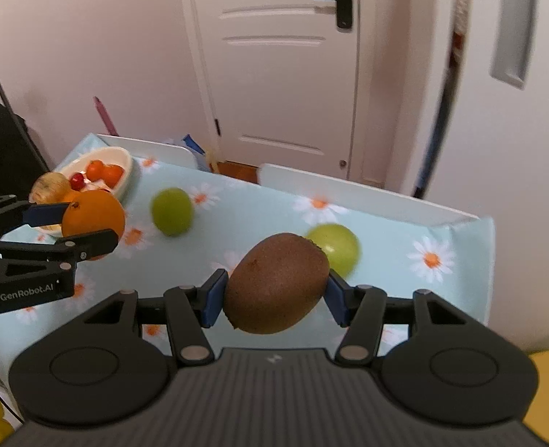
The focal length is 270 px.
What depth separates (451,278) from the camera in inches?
8.94

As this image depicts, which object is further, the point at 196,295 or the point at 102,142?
the point at 102,142

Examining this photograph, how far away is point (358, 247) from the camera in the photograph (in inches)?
9.13

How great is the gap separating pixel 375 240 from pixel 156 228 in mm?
258

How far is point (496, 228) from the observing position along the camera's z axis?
11.95 inches

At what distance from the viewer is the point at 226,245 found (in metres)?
0.291

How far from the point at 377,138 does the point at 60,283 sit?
123.6 cm

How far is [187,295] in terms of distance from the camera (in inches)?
3.90

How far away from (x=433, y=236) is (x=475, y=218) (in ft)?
0.176

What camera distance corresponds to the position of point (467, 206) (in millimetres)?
307

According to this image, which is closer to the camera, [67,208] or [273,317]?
[273,317]

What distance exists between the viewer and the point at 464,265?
218 millimetres

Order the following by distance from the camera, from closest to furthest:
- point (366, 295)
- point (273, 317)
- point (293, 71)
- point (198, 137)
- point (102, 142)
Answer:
point (366, 295), point (273, 317), point (102, 142), point (293, 71), point (198, 137)

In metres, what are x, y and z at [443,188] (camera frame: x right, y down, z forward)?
(0.226, -0.044, 0.310)

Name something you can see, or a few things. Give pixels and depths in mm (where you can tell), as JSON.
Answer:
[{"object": "brown kiwi", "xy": [276, 283], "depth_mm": 119}, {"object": "bowl", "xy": [123, 165]}, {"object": "light blue daisy cloth", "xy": [256, 216], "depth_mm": 314}]

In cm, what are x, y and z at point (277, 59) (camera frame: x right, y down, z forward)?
(1.4, -71.3, 102.4)

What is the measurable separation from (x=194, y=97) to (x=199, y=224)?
4.047ft

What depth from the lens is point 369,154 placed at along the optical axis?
119.9 centimetres
